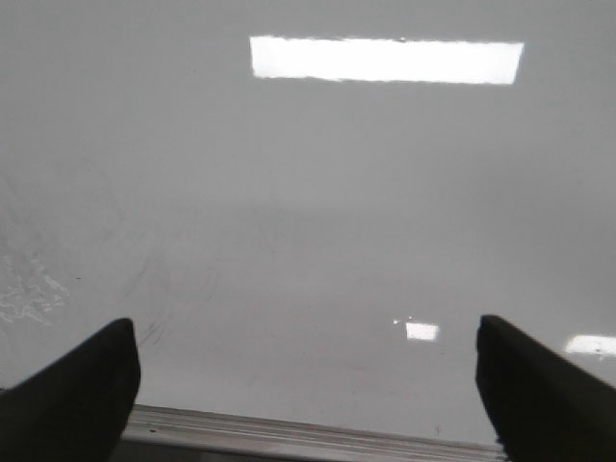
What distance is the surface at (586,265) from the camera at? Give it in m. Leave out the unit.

0.267

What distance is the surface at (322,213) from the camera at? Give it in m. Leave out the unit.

0.280

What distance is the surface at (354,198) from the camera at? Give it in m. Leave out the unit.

0.280

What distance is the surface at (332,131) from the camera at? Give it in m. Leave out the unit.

0.286

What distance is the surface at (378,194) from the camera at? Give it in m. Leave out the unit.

0.279

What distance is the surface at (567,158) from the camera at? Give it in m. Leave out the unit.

0.275

